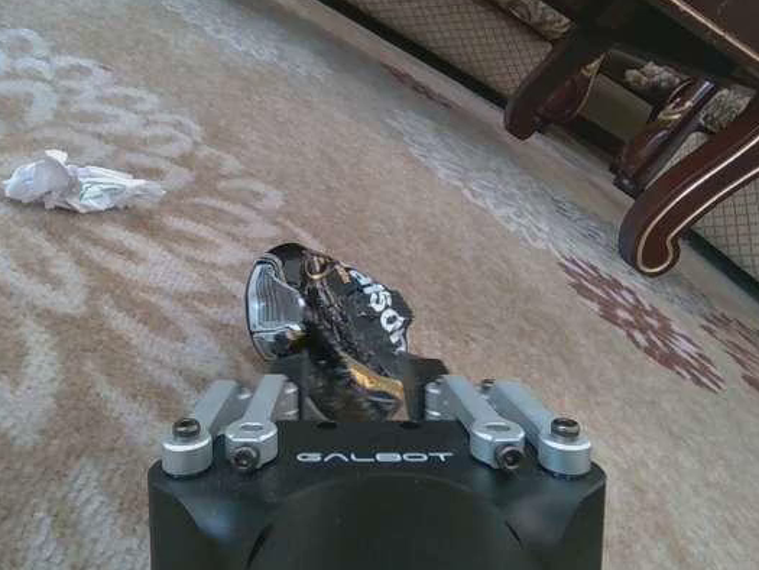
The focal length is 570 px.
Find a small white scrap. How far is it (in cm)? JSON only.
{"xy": [84, 190], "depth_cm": 28.2}
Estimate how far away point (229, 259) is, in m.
0.313
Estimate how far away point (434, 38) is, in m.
1.793
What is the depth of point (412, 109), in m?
1.005
